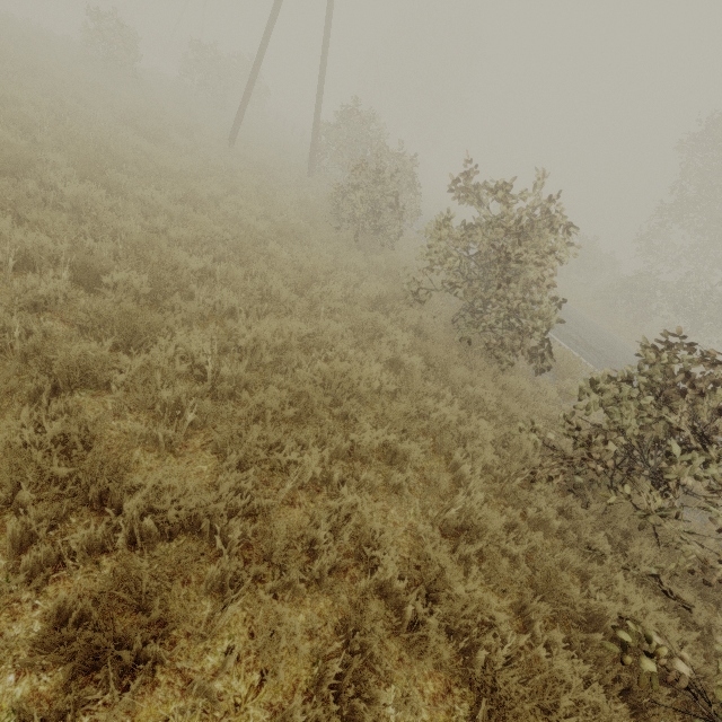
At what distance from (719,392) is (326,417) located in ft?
15.2

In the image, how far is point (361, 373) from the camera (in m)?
4.74

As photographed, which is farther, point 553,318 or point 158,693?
point 553,318

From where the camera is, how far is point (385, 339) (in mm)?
6316

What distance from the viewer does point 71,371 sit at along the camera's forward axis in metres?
3.27

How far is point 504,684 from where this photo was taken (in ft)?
8.93

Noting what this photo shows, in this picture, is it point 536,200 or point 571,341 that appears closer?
point 536,200

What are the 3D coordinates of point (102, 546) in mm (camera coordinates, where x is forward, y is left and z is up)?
(2592, 1859, -1332)

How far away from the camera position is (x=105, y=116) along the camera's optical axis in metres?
10.4

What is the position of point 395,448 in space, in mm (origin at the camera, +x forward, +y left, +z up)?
(4367, -416, -1058)

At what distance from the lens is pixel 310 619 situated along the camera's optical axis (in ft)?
9.12

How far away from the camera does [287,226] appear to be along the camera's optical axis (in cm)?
873

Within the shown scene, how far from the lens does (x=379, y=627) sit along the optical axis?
8.37ft

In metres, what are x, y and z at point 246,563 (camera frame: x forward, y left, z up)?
(2.95, 0.94, -1.66)

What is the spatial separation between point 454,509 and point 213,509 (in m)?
2.41

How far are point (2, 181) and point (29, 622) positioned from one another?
6147 millimetres

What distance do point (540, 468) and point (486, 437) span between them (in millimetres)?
759

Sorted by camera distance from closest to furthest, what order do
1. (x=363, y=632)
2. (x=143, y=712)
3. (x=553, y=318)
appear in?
(x=143, y=712)
(x=363, y=632)
(x=553, y=318)

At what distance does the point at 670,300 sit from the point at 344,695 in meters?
24.8

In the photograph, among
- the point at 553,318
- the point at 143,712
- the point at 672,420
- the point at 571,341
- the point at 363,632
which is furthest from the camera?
the point at 571,341

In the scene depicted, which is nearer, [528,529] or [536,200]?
[528,529]
